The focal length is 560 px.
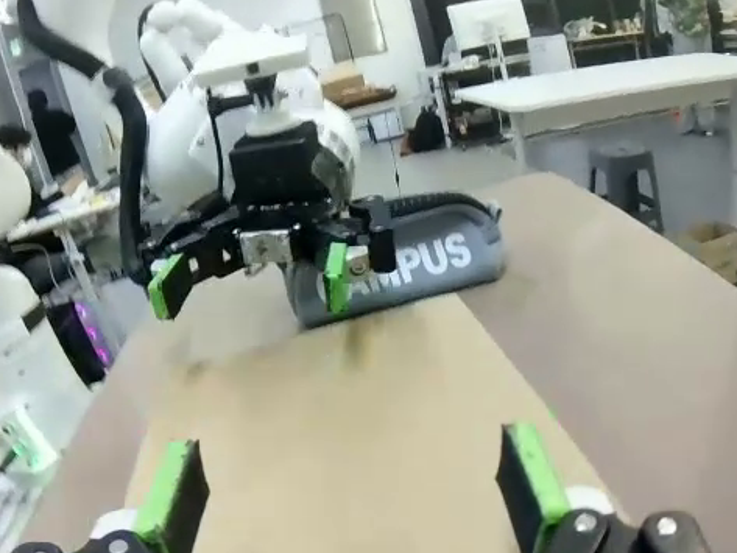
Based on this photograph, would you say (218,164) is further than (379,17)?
No

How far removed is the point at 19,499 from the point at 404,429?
57.4cm

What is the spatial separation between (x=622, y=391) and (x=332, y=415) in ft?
0.696

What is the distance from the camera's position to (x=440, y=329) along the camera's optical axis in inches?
12.24

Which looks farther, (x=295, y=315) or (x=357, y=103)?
(x=357, y=103)

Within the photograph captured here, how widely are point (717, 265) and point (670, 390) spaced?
1948 mm

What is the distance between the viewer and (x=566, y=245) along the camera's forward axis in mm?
574

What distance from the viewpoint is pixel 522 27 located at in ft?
13.698

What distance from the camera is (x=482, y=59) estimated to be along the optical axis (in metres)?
4.310

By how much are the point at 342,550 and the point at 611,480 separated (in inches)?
7.15

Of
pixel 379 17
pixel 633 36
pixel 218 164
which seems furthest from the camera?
pixel 379 17

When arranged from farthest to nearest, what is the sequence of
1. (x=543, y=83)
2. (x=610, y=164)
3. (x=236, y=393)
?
(x=610, y=164)
(x=543, y=83)
(x=236, y=393)

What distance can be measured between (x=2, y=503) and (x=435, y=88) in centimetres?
457.7

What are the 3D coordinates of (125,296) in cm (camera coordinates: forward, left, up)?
(225.9, 103.9, -8.7)

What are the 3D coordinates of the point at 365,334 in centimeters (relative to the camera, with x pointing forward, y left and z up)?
(32.7, 0.2, -3.4)

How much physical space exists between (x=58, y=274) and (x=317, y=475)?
2.502m

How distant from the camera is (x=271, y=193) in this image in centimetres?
35.4

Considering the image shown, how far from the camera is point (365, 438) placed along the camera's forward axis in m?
0.233

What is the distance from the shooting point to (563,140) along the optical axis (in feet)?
12.610

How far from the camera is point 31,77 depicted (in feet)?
14.997

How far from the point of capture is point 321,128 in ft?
1.266

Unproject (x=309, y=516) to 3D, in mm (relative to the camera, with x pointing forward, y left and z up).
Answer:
(196, 21, -89)

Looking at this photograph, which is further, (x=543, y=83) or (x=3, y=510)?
(x=543, y=83)
